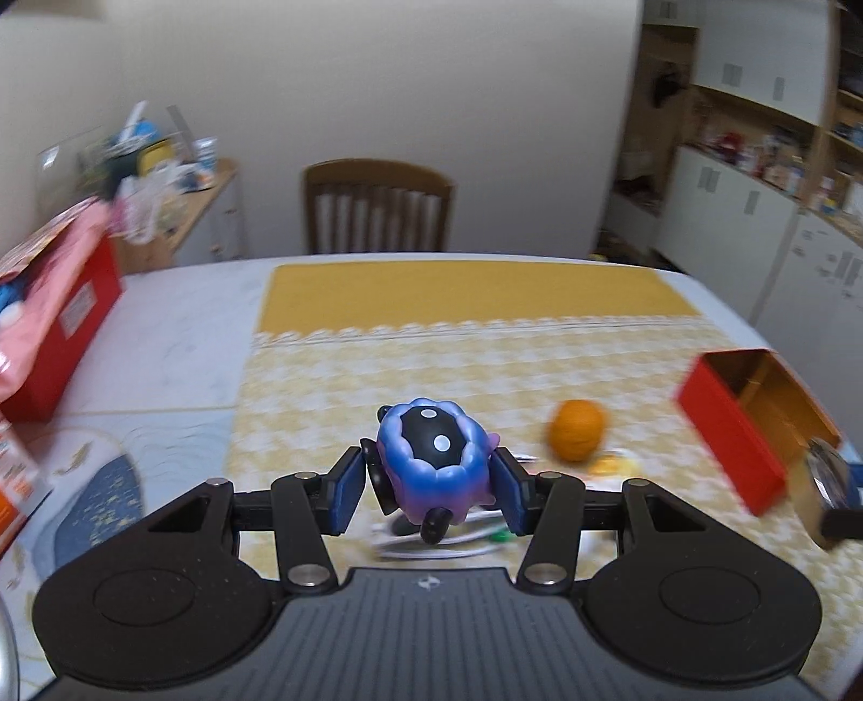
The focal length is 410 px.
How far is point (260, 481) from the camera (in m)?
0.293
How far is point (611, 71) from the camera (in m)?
1.027
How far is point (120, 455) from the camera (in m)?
0.288
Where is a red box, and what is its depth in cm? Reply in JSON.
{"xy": [94, 293], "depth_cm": 40.0}
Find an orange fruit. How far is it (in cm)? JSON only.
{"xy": [576, 429], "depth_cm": 31.2}
